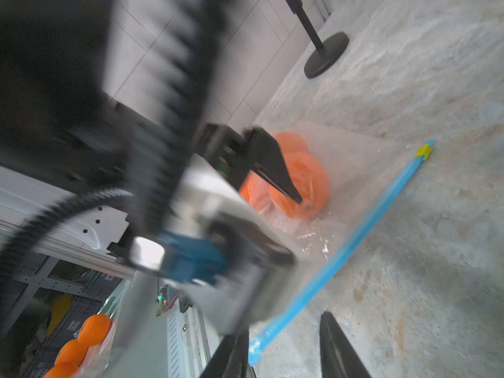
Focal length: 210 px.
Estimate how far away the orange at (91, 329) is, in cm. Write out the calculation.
True span ≈ 6.9 cm
Opposite edges: (83, 325), (105, 336)
Span in pixels = √((105 - 83)² + (336 - 325)²) = 25 px
Depth = focal length × true span / span in pixels = 210 × 6.9 / 25 = 58.0 cm
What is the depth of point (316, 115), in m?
0.423
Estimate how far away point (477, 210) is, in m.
0.173
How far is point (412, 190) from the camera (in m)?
0.217
